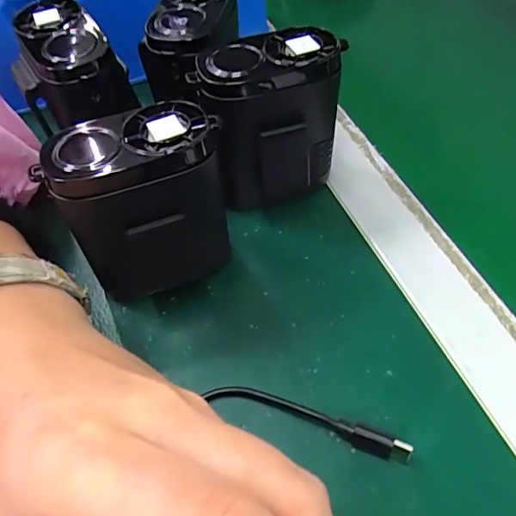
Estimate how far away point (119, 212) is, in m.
0.192
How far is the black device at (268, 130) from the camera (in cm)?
24.8
